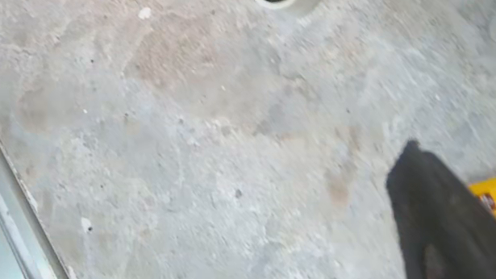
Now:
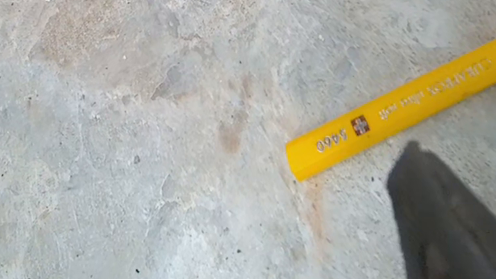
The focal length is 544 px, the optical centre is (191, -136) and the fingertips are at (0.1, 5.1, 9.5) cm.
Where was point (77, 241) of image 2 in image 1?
[179, 264]
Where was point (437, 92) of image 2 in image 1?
out of view
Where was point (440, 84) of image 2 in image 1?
out of view
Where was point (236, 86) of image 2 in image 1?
[344, 135]
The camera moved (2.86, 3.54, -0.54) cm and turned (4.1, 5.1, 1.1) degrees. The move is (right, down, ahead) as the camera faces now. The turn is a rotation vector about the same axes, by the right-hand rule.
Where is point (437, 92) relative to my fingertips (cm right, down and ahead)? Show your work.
Match in image 1: out of view, so can't triangulate
Depth ≈ 19.4 cm
Right of the camera ≈ 8.8 cm
Down from the camera ≈ 7.6 cm
Offset = (right, down, depth) - fingertips = (8.8, 7.6, 19.4) - (0.1, 5.1, 9.5) = (8.7, 2.5, 9.9) cm
Between the fingers? no
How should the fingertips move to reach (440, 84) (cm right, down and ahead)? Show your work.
Match in image 1: out of view, so can't triangulate
Depth ≈ 19.4 cm
Right of the camera ≈ 8.9 cm
Down from the camera ≈ 7.3 cm
Offset = (right, down, depth) - fingertips = (8.9, 7.3, 19.4) - (0.1, 5.1, 9.5) = (8.8, 2.2, 9.9) cm
Between the fingers? no
